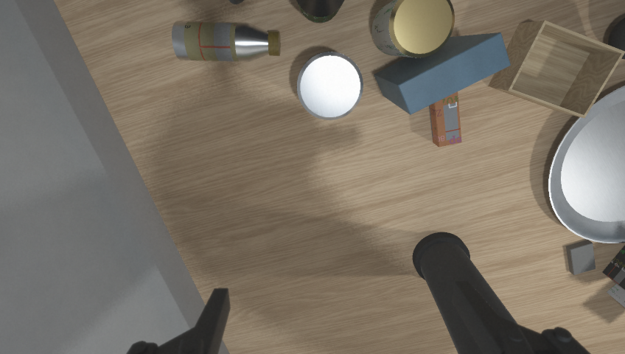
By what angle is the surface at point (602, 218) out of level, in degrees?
2
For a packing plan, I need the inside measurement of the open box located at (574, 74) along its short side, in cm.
7.9
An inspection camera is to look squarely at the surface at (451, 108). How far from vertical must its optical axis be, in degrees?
0
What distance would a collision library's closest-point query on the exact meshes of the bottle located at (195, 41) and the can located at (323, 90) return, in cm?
3.3
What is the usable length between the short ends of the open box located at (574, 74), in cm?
10.5
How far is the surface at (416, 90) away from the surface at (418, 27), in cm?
6.5
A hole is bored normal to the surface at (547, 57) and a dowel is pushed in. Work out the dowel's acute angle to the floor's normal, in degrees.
0
